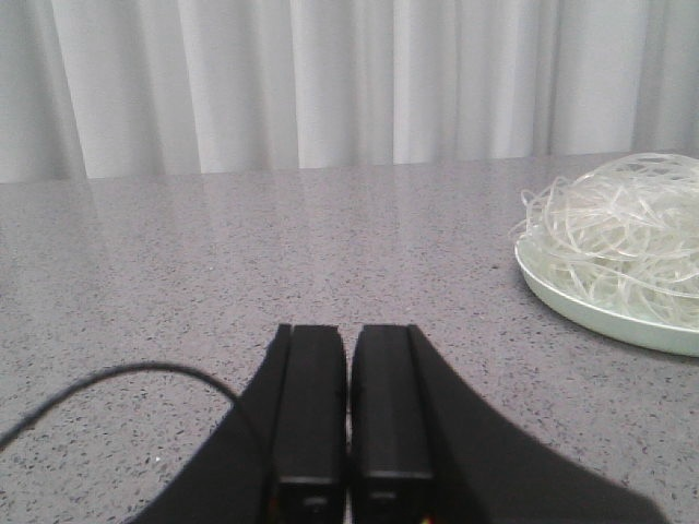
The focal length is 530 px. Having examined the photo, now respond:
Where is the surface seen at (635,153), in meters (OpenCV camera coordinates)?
(0.362, -0.107, 0.686)

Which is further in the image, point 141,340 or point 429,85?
point 429,85

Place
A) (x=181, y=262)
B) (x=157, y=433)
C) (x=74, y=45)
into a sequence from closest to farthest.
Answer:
(x=157, y=433) → (x=181, y=262) → (x=74, y=45)

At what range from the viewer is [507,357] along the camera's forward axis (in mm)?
279

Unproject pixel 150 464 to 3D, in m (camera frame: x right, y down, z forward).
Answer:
(-0.083, 0.094, 0.223)

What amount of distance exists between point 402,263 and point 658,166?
0.576ft

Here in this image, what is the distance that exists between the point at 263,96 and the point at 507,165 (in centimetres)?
33.0

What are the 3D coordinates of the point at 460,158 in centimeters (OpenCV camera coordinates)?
(15.0, -10.8, 73.2)

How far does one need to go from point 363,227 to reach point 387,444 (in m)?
0.402

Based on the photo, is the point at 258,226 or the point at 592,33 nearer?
the point at 258,226

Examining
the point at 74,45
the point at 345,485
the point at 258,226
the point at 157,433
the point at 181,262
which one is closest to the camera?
the point at 345,485

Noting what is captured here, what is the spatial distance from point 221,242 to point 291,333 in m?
0.367

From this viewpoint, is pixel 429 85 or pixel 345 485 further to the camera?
pixel 429 85

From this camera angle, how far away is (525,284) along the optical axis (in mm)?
356

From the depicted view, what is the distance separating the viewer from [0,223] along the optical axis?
0.555 meters

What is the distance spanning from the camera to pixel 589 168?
2.051 feet

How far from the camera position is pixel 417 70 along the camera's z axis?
0.665 meters

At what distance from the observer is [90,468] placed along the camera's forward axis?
223 millimetres

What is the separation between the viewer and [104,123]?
0.692m

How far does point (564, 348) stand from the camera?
28.4 cm

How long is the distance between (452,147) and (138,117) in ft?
1.372

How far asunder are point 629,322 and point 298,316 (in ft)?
0.603

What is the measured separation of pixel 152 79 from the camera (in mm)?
691
